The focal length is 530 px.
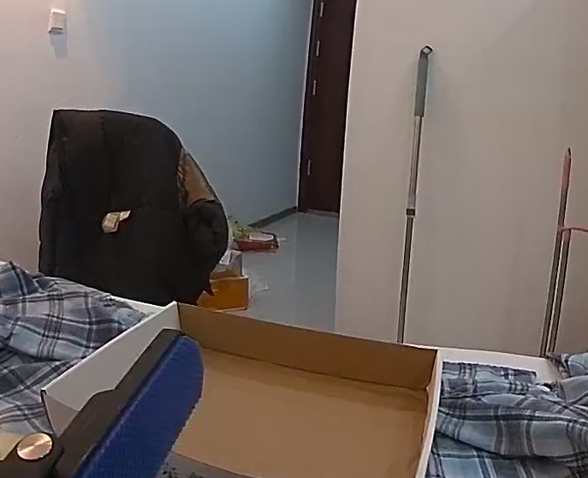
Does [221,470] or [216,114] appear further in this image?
[216,114]

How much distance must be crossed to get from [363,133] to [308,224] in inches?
102.09

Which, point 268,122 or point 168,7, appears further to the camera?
point 268,122

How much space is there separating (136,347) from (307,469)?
0.17 m

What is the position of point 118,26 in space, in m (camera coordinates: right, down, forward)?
(-0.901, -0.986, 2.325)

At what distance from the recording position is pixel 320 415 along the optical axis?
0.38 metres

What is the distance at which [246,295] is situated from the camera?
255.2cm

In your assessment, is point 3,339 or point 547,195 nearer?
point 3,339

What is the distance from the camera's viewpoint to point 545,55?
1477mm

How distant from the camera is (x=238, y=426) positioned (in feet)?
1.20

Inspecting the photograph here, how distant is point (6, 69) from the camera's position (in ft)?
5.82

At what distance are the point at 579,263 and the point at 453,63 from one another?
792mm

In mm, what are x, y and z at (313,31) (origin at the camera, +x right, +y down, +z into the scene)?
(126, -1843, 4466)

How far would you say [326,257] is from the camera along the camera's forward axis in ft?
11.20

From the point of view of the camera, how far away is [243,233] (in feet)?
11.62

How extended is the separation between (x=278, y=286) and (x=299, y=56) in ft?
7.80

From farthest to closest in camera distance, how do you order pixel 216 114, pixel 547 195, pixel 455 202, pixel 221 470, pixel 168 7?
pixel 216 114, pixel 168 7, pixel 455 202, pixel 547 195, pixel 221 470

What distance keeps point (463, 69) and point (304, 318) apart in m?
1.35

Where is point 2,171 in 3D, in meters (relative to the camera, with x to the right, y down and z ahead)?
(-1.186, -0.224, 1.863)

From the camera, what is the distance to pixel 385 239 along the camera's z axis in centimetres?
180.5

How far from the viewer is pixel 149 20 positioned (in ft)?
8.31

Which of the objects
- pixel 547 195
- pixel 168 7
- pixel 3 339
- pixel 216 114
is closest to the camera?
pixel 3 339

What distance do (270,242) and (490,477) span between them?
328.2 centimetres
